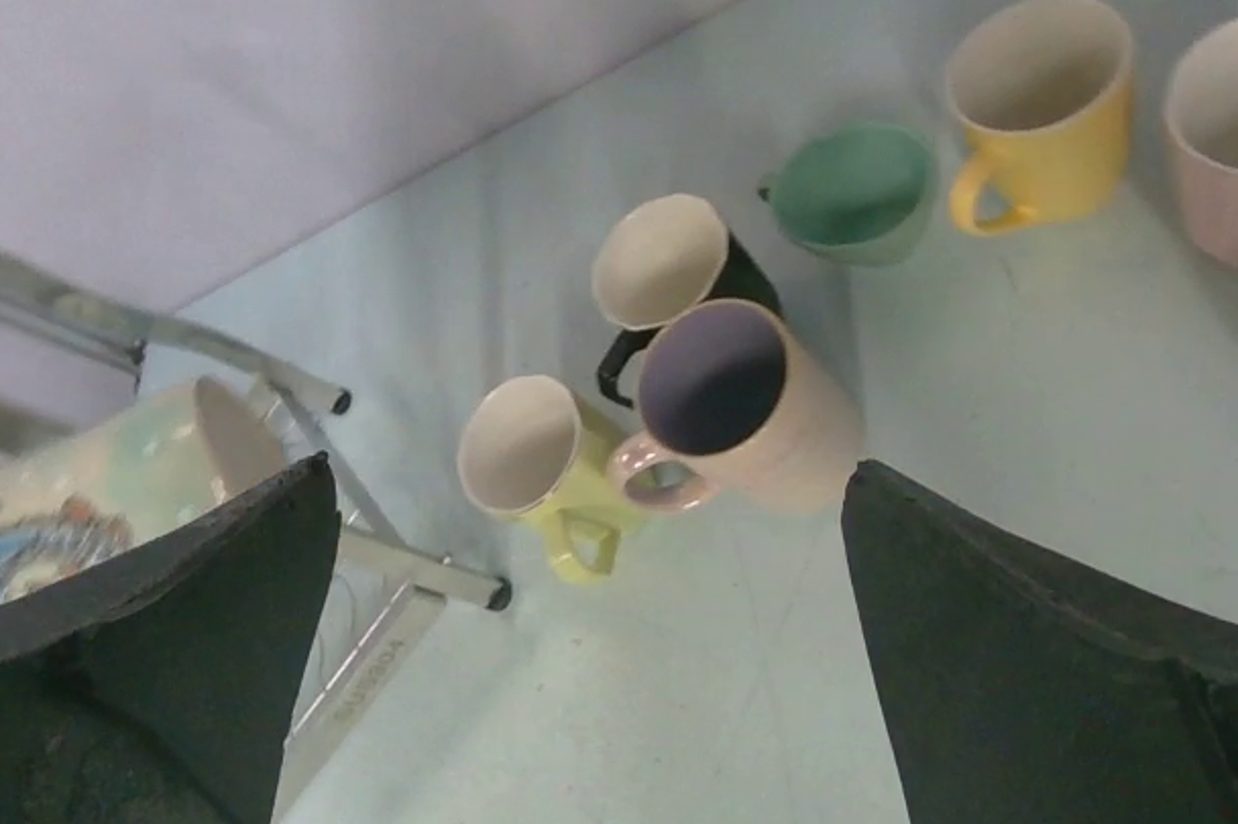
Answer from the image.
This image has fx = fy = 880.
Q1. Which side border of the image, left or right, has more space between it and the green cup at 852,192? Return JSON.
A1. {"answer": "left"}

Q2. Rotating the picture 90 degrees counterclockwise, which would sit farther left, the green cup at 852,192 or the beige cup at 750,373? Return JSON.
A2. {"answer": "the green cup"}

